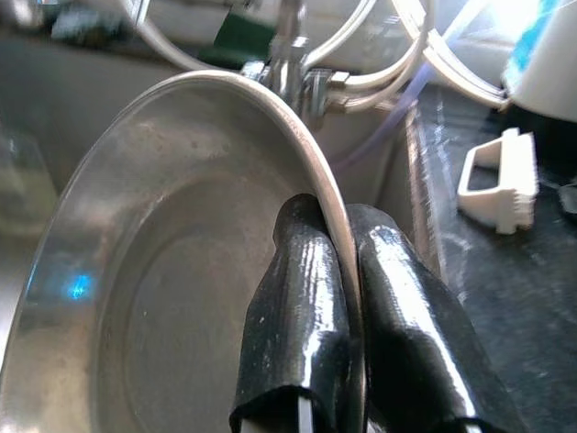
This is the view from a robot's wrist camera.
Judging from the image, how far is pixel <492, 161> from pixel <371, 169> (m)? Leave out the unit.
0.145

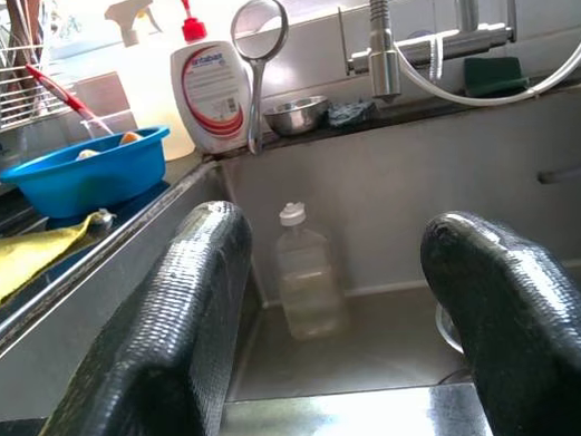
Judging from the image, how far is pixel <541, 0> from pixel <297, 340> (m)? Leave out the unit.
0.488

